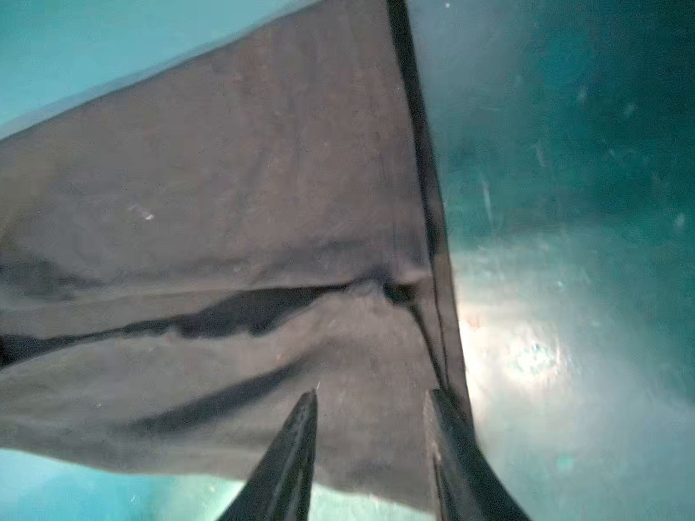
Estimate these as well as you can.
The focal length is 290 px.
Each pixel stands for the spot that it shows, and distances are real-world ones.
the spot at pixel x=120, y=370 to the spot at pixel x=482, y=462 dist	26.1 cm
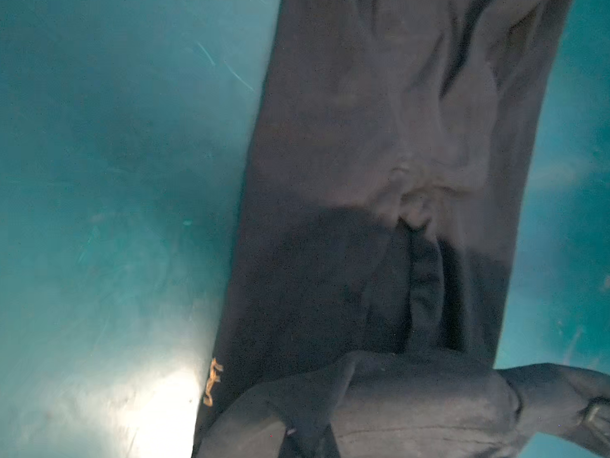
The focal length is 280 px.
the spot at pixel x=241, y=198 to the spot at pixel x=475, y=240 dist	18.8 cm
